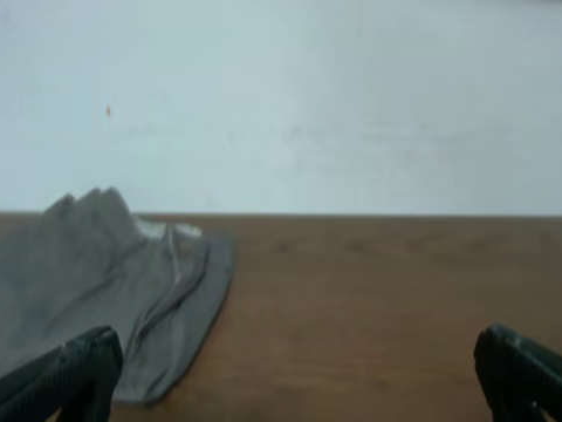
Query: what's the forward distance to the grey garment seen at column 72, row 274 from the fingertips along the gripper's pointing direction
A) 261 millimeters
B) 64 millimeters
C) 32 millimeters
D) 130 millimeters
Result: A)
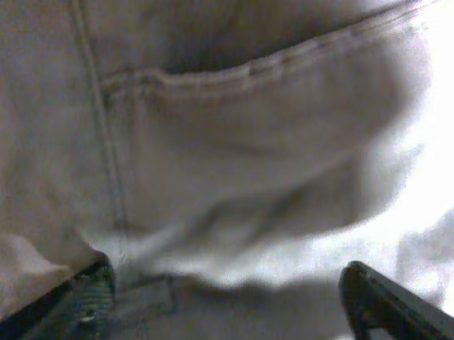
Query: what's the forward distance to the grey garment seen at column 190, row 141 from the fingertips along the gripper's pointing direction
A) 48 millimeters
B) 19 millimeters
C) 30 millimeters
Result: C)
